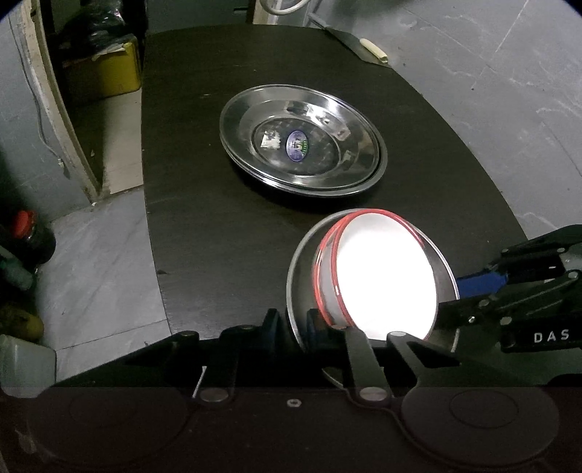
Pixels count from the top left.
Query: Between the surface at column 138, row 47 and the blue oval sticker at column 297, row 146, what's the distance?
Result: Around 162.7 centimetres, point to point.
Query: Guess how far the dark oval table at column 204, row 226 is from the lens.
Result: Depth: 21.3 centimetres.
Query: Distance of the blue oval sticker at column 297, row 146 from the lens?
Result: I'd say 26.1 centimetres.
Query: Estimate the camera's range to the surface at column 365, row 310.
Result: 14.2 centimetres, roughly.
